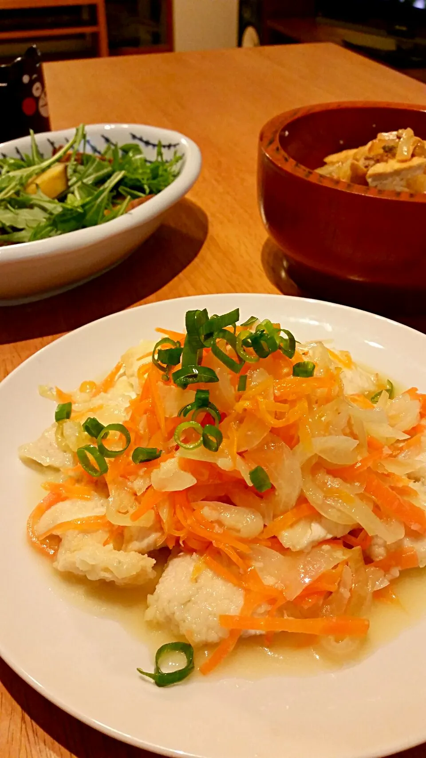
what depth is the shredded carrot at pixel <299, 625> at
320 mm
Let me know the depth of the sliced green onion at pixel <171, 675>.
300 mm
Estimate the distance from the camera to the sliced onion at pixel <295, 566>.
336 mm
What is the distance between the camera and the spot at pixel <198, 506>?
344 mm
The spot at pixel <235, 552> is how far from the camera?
336 mm
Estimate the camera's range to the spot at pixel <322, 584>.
329 mm
